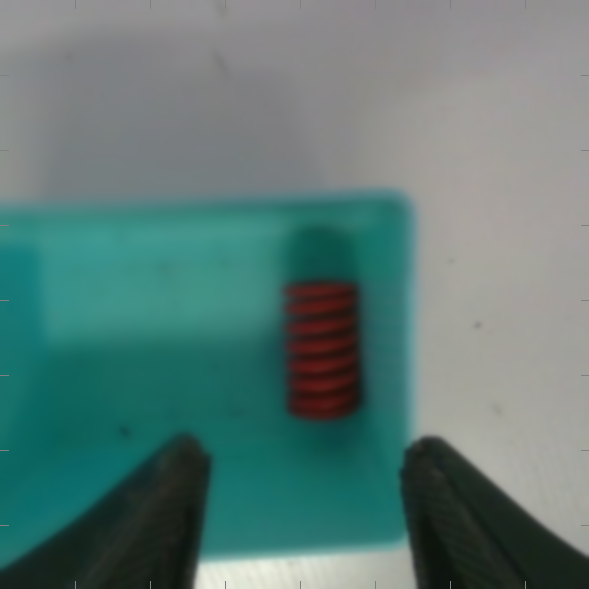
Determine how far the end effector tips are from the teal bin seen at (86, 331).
approximately 5.4 inches
